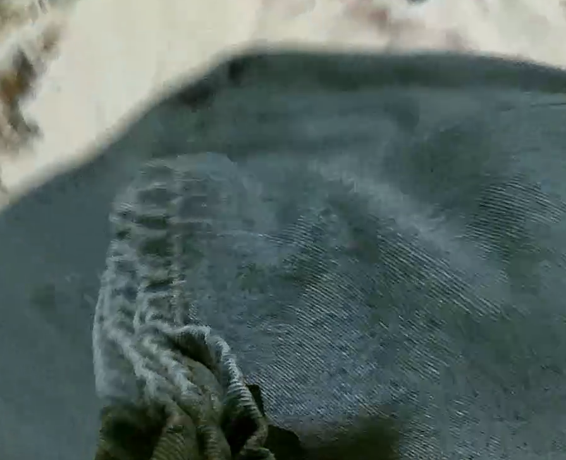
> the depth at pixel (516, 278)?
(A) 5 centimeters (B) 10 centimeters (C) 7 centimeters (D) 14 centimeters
D
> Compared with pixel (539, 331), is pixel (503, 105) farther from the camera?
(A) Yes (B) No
A
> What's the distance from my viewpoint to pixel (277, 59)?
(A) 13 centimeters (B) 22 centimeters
B
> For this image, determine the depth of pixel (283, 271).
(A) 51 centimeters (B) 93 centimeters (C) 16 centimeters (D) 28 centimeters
C
